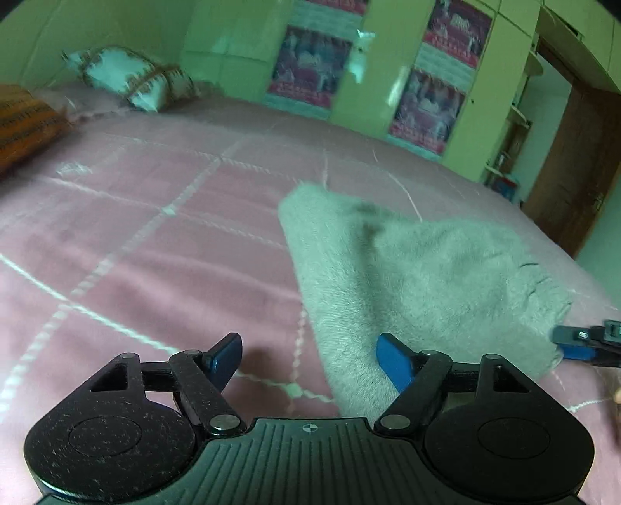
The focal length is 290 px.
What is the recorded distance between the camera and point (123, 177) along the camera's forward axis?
29.2 cm

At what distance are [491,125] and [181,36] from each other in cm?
199.7

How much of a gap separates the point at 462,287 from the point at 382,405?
0.521 ft

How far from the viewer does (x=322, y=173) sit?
0.473 meters

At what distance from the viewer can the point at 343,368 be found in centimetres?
15.9

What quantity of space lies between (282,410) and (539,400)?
5.01 inches

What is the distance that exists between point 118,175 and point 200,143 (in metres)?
0.187

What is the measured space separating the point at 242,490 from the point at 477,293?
26.0cm

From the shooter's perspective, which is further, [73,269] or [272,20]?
[272,20]

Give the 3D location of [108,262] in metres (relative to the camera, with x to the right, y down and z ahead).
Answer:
(-0.158, -0.006, 0.187)

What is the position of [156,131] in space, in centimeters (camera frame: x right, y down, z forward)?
(-28.9, -25.9, 44.5)

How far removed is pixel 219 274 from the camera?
0.716ft

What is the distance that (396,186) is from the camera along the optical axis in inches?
22.15

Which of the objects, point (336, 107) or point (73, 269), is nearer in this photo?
point (73, 269)

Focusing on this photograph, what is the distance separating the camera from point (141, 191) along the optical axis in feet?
0.916

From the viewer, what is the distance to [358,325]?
0.177 m

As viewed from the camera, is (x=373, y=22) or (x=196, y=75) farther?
(x=196, y=75)

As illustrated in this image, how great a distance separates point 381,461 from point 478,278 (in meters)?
0.257

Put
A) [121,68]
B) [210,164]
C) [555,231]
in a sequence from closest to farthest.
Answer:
[210,164] < [121,68] < [555,231]

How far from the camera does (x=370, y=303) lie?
0.642ft

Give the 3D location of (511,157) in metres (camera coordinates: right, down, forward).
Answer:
(3.794, -2.128, 4.264)

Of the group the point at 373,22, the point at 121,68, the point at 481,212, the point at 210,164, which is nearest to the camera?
the point at 210,164

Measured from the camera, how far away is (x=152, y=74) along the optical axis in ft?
1.731
